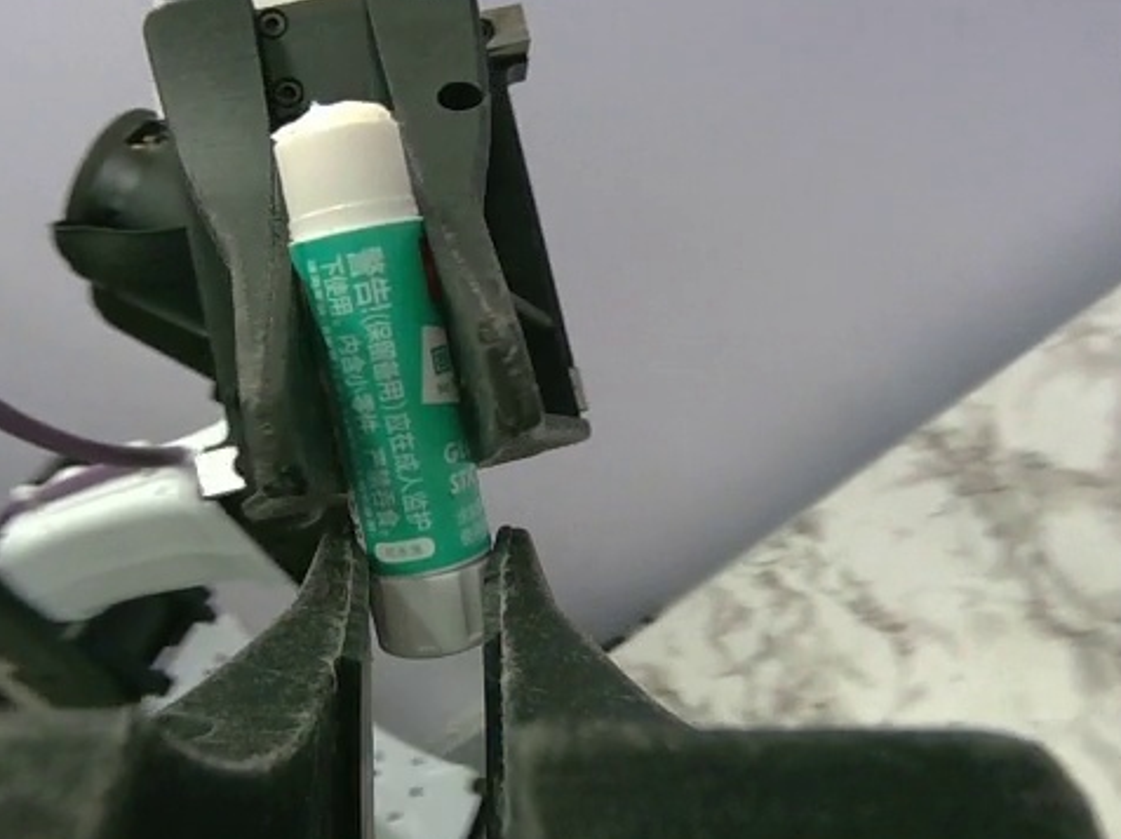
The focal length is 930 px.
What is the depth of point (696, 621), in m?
0.765
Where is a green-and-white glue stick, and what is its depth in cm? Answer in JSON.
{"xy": [341, 160], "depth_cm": 12.2}
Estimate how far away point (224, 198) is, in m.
0.152
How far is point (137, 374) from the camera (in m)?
0.704
